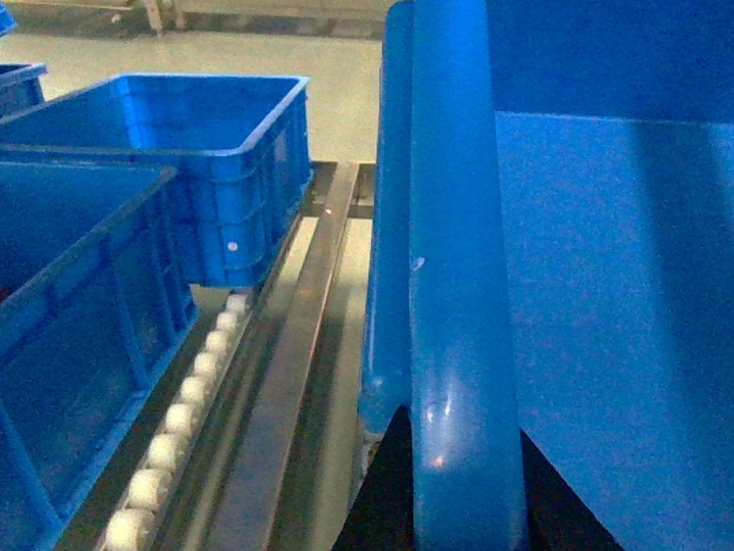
How far off is the roller track near 169,437 from whoever took this picture (mm)?
468 mm, roughly.
Guess how far the blue box near 39,370 is from the lens. (Unit: mm)
Roughly 363 mm from the viewpoint.
Quick one: depth of the spot at 567,428 (mm)?
About 228 mm.
